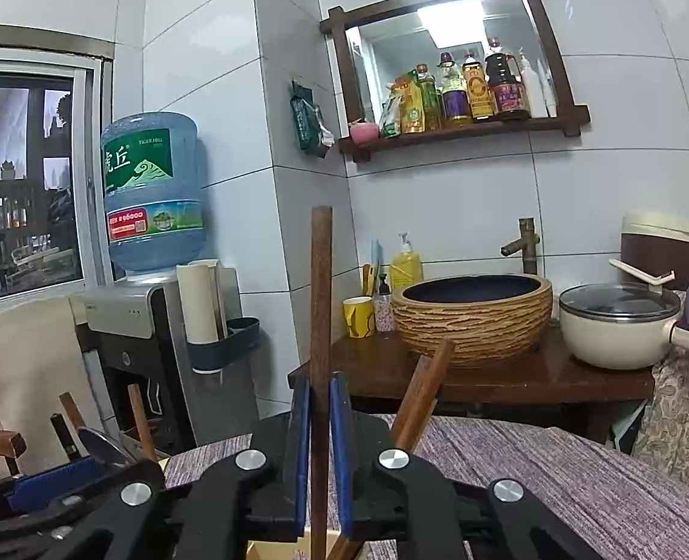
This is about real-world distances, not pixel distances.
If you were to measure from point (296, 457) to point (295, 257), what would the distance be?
839 millimetres

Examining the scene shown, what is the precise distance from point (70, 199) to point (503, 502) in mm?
1181

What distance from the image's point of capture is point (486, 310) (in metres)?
0.660

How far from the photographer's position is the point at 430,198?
1.090m

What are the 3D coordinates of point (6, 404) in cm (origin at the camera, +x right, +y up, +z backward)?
(-80.8, -29.5, -57.8)

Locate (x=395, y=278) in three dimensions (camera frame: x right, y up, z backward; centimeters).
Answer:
(14.9, 0.6, -108.9)

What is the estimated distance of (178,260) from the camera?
0.832 meters

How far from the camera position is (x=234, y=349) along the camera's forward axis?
0.778m

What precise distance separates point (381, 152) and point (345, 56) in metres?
0.362

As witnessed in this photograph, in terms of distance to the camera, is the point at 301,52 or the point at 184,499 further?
the point at 301,52

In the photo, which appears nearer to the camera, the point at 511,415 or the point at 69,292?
the point at 511,415

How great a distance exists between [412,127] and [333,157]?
0.264 metres

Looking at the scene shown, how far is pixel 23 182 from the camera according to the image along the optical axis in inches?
28.64

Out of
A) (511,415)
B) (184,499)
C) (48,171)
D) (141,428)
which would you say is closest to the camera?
(184,499)

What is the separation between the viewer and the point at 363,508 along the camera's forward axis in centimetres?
6.7

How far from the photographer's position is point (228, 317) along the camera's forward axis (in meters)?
0.898

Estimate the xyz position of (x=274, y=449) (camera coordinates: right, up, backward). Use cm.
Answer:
(-1.7, -4.2, -8.3)

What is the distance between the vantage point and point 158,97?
969 millimetres

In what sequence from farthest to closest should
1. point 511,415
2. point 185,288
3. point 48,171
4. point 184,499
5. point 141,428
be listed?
1. point 48,171
2. point 185,288
3. point 511,415
4. point 141,428
5. point 184,499

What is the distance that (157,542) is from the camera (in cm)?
5.6

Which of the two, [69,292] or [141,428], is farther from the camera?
[69,292]

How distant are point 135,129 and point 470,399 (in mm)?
916

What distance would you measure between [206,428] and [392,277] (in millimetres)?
664
